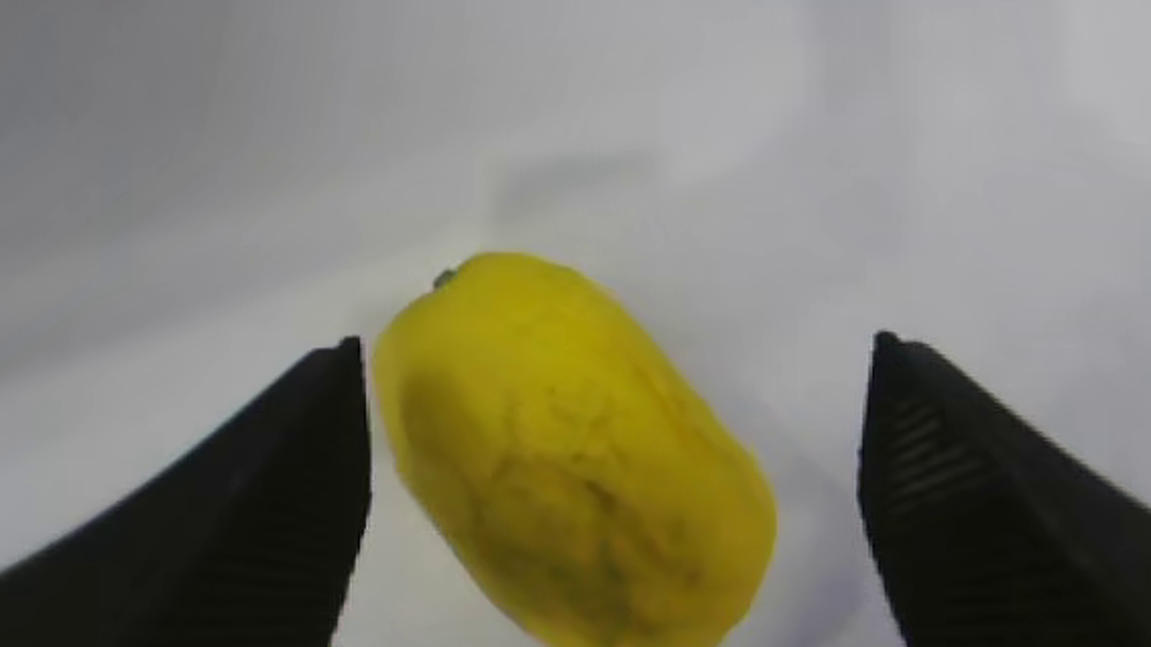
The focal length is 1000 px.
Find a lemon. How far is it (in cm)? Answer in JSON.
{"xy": [590, 491], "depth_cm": 13.7}
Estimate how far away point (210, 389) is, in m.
0.163
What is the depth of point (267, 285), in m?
0.168
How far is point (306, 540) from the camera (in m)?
0.099
